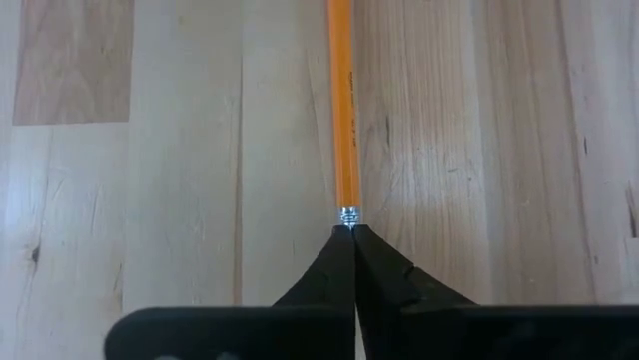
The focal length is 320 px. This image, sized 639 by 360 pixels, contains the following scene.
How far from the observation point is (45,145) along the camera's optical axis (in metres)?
0.107

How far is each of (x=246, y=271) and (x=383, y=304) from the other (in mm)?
46

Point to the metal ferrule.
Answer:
(348, 214)

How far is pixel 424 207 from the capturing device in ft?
0.319

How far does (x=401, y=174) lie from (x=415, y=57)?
37 mm

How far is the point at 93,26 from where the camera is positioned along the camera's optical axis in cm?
10.9

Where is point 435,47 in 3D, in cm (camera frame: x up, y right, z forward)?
(4.1, 3.6, 10.0)

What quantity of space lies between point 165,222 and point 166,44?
0.059 metres

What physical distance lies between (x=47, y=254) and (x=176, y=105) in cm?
6.4

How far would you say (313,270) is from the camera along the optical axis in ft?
0.239

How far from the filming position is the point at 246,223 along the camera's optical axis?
0.099m

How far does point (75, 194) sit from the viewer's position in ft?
0.345

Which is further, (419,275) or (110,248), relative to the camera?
(110,248)

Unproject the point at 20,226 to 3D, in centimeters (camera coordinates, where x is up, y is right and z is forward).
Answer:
(-1.5, -9.8, 10.5)

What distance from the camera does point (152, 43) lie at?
0.108 metres

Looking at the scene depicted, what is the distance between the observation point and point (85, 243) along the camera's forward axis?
104 mm

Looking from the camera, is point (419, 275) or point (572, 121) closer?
point (419, 275)
